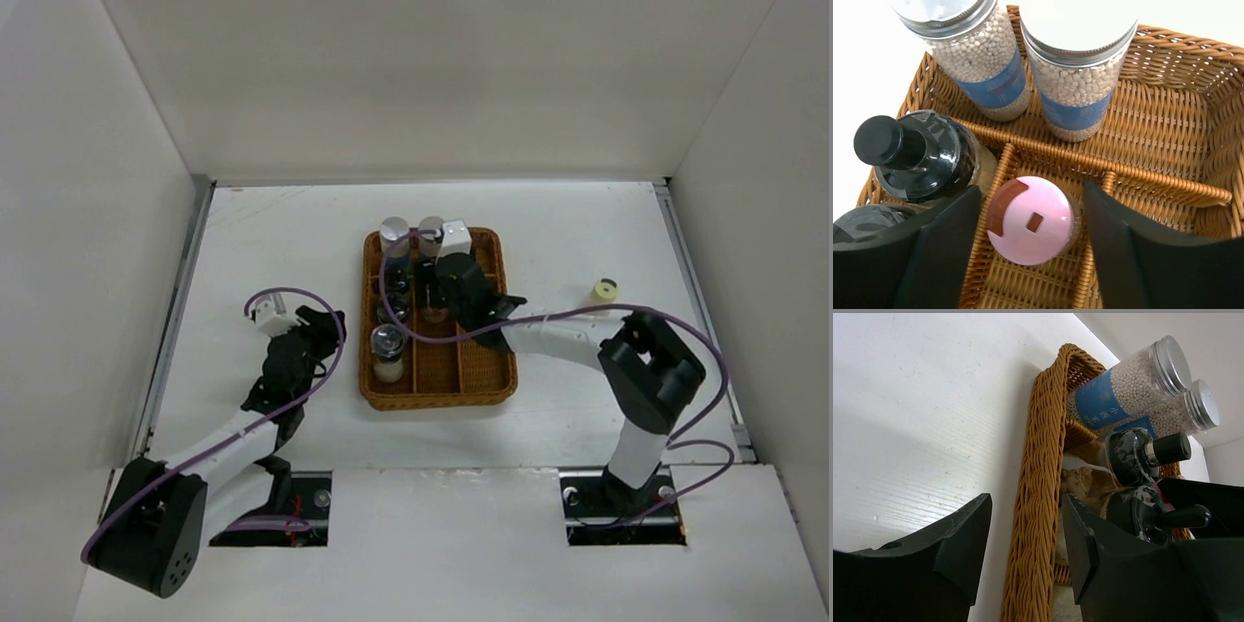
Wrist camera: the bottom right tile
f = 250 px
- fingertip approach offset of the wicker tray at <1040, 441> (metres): 0.11
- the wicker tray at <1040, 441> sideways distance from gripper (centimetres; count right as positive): +1
